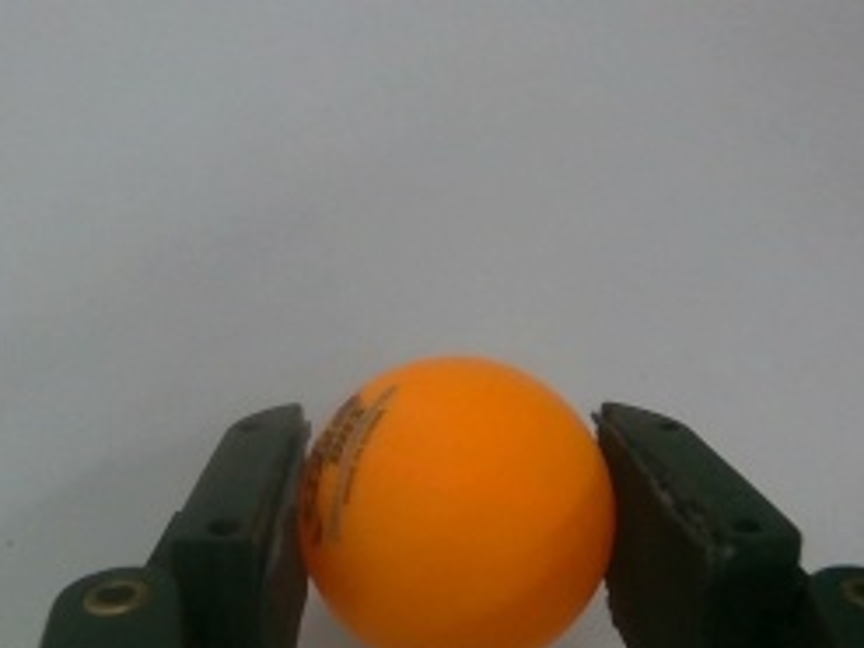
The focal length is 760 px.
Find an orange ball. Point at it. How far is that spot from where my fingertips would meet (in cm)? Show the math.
Where the fingertips would meet: pixel (442, 471), depth: about 11.4 cm
Orange ball: pixel (459, 516), depth: about 7.1 cm
Forward = object depth - fingertip depth = 7.1 - 11.4 = -4.3 cm
Right of the fingertips: about -0.2 cm
Down from the fingertips: about 0.1 cm
Straight-line distance = sqrt(forward^2 + right^2 + down^2) = sqrt((-4.3)^2 + (-0.2)^2 + 0.1^2) = 4.3 cm
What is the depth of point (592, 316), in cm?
17.2
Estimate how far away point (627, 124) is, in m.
0.207
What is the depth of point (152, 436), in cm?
14.5
